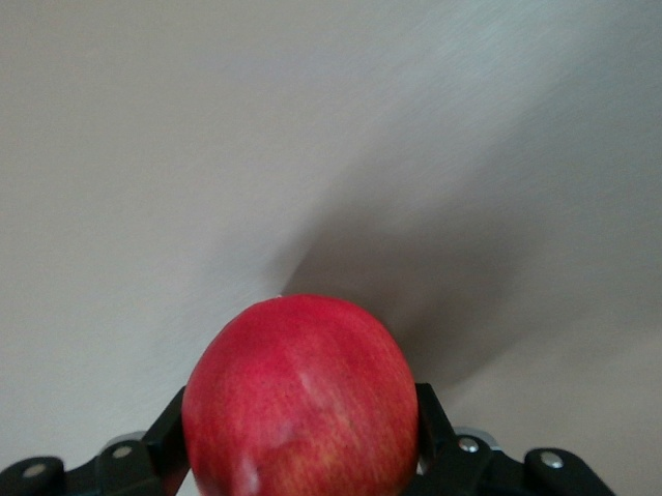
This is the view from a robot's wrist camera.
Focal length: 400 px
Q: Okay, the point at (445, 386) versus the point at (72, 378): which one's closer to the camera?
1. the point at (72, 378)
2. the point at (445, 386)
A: 2.
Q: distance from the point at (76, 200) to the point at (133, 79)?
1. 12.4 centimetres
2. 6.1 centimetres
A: 2.
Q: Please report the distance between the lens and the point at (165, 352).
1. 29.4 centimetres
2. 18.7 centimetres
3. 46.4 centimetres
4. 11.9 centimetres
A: 2.
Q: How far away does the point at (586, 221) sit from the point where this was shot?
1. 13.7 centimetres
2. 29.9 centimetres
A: 1.
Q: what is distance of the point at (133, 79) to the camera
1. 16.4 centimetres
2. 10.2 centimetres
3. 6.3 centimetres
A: 1.
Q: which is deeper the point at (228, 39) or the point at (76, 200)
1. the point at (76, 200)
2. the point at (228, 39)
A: 1.
